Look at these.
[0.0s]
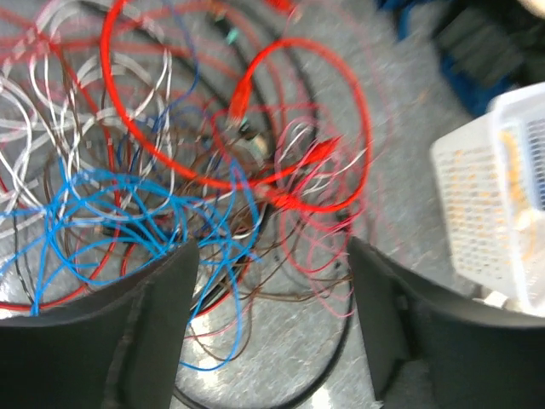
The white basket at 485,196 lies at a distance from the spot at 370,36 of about 23.4 centimetres.
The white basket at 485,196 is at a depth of 38.4 centimetres.
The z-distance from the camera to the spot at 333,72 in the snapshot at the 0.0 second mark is 36.8 centimetres.
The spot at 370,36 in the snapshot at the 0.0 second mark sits 40.1 centimetres from the camera.
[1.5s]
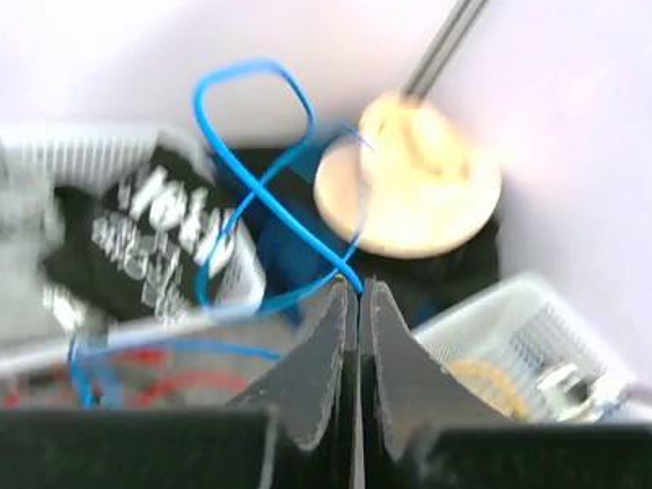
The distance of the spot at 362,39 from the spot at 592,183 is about 37.0 centimetres.
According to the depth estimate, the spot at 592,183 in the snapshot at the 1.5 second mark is 82.9 centimetres from the camera.
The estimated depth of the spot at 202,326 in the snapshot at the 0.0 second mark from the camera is 28.5 centimetres.
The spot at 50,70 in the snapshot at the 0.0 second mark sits 22.6 centimetres from the camera.
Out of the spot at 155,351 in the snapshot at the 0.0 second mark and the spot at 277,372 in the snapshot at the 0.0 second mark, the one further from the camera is the spot at 277,372 in the snapshot at the 0.0 second mark.
